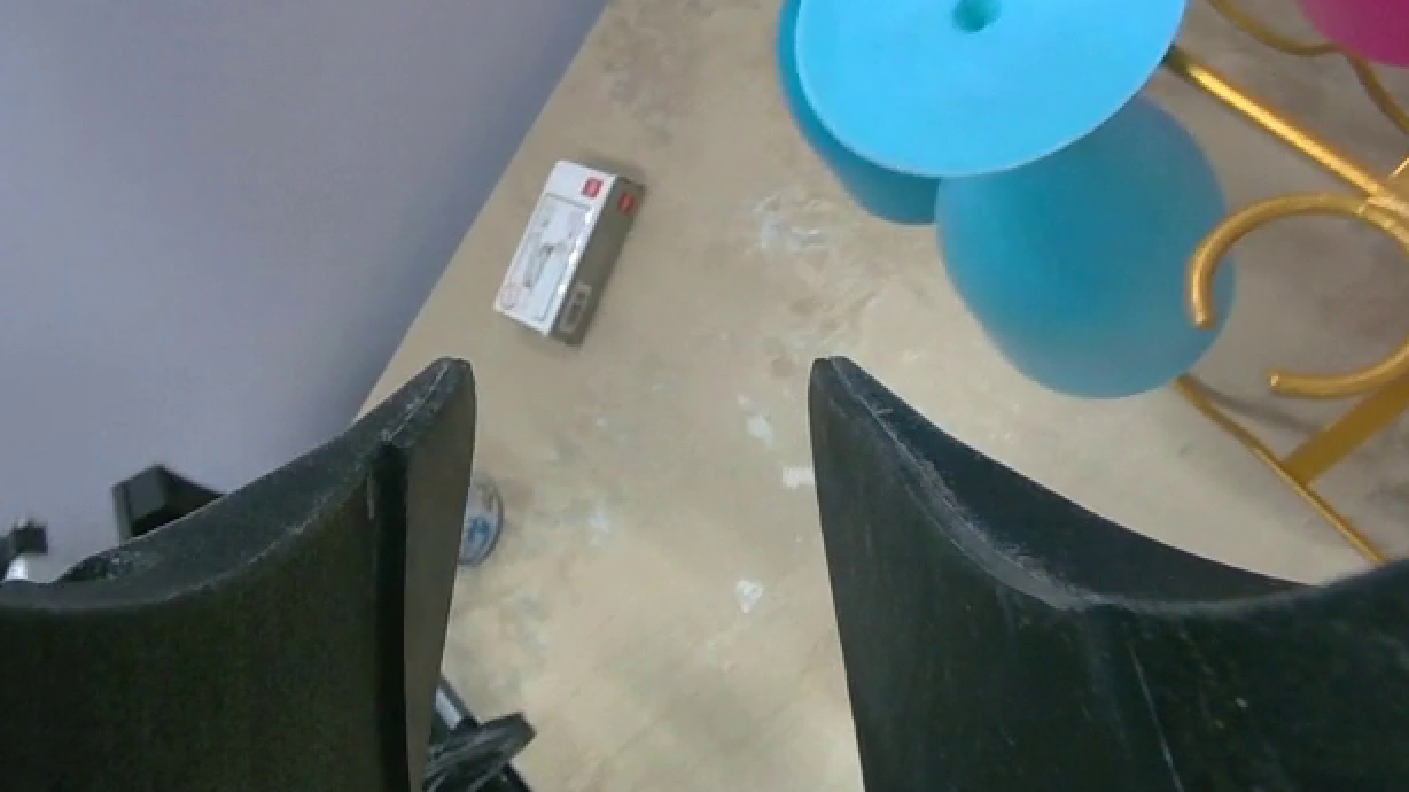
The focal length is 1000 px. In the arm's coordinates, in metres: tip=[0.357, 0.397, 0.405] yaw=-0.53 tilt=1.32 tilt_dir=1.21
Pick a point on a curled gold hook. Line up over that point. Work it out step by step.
Curled gold hook: pixel (1394, 223)
Where the gripper would land: (1111, 568)
Offset right in the picture ≈ 0.101 m
Offset up in the picture ≈ 0.023 m
Picture right, in the arm's axes = (cos(yaw), sin(yaw)) = (cos(-0.53), sin(-0.53)) = (0.863, -0.506)
Picture up, in the arm's axes = (-sin(yaw), cos(yaw)) = (0.506, 0.863)
Move = offset right * picture right + offset up * picture up = 0.101 * (0.863, -0.506) + 0.023 * (0.506, 0.863) = (0.099, -0.031) m
New position = tip + move = (0.357, 0.397) + (0.099, -0.031) = (0.456, 0.366) m
Distance to move = sqrt(0.099^2 + (-0.031)^2) = 0.104 m
Lined up to begin with (within 0.02 m)? 0.104 >= 0.02, so no
